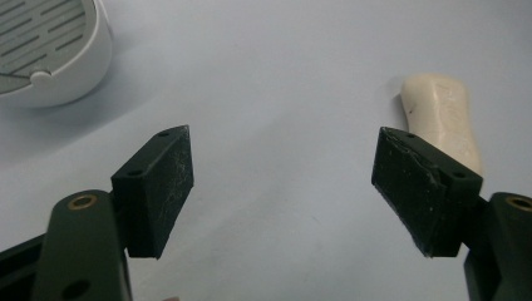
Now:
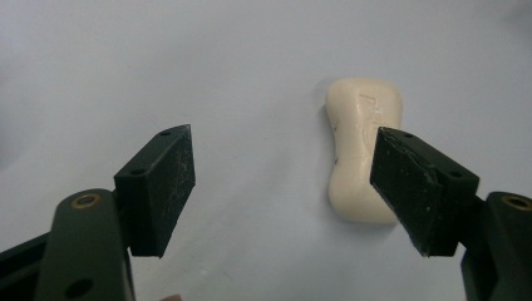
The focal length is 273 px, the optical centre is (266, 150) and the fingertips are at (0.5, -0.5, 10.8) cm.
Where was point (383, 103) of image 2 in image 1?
[455, 93]
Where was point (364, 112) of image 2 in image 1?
[440, 98]
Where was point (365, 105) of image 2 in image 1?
[441, 93]
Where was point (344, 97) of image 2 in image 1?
[421, 85]
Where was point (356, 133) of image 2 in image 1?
[433, 113]
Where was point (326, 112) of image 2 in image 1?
[401, 99]
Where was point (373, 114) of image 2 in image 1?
[447, 101]
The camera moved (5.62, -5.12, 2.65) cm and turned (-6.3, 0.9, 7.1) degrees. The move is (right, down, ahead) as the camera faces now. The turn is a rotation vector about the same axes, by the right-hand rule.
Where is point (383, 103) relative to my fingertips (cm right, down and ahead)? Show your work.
Same point in image 1: (455, 93)
Lens distortion: small
Corrected for the turn = (455, 93) rotated by (6.3, -0.9, -7.1) degrees = (445, 38)
Shift in y = 38 - 103 = -65 px
Pixels from centre = 38 - 150 = -112 px
Depth = (focal length * move down - pixels from centre * move ahead) / shift = (273 * (-5.12) - (-112) * 2.65) / (-65) = (-1397.76 - (-296.8)) / (-65) = -1100.96 / (-65) = 16.9 cm
Right of the camera = (x - centre x) * depth / focal length = (383 - 266) * 16.9 / 273 = 7.2 cm
Down from the camera = (y - centre y) * depth / focal length = (103 - 150) * 16.9 / 273 = -2.9 cm
From the fingertips = (right, down, depth) - fingertips = (7.2, -2.9, 16.9) - (0.5, -0.5, 10.8) = (6.7, -2.4, 6.1) cm
Would the fingertips close on that exact spot? no
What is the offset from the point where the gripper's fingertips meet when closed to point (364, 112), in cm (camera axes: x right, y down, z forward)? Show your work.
Same point in image 1: (440, 98)
Lens distortion: small
Corrected for the turn = (440, 98) rotated by (6.3, -0.9, -7.1) degrees = (430, 45)
Shift in y = 45 - 112 = -67 px
Pixels from centre = 45 - 150 = -105 px
Depth = (focal length * move down - pixels from centre * move ahead) / shift = (273 * (-5.12) - (-105) * 2.65) / (-67) = (-1397.76 - (-278.25)) / (-67) = -1119.51 / (-67) = 16.7 cm
Right of the camera = (x - centre x) * depth / focal length = (364 - 266) * 16.7 / 273 = 6.0 cm
Down from the camera = (y - centre y) * depth / focal length = (112 - 150) * 16.7 / 273 = -2.3 cm
From the fingertips = (right, down, depth) - fingertips = (6.0, -2.3, 16.7) - (0.5, -0.5, 10.8) = (5.5, -1.8, 5.9) cm
Would the fingertips close on that exact spot? no
